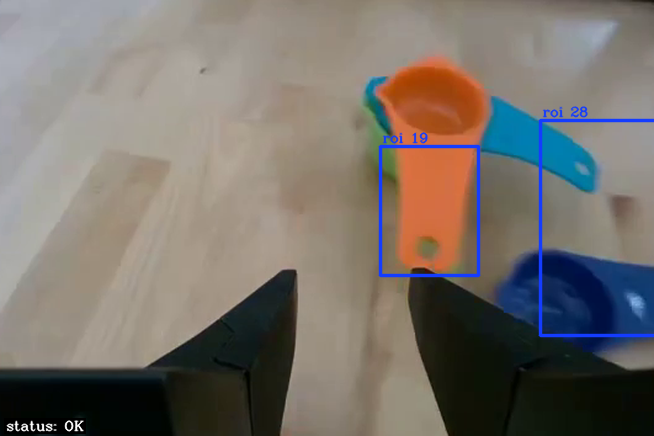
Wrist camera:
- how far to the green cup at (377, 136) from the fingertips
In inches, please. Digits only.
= 5.9
